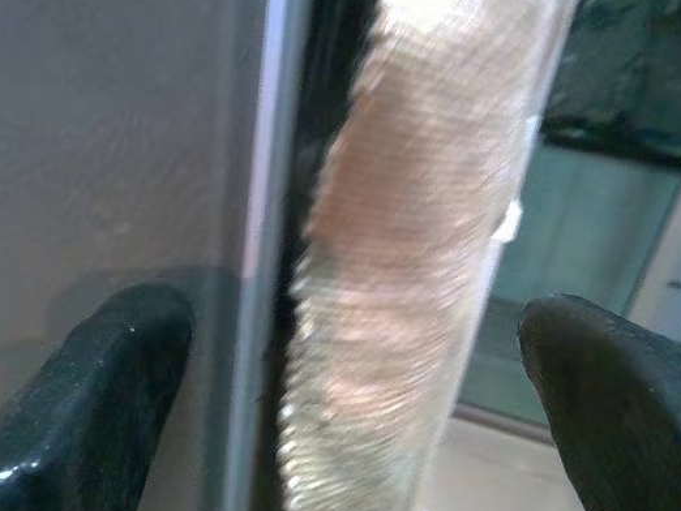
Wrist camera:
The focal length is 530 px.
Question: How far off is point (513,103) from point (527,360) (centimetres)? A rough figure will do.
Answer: Around 5 centimeters.

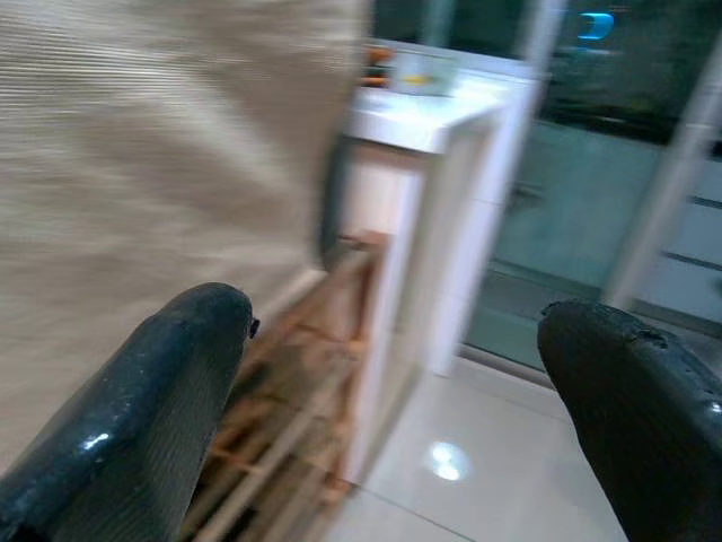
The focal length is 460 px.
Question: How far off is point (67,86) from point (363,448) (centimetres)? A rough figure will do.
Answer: Around 81 centimeters.

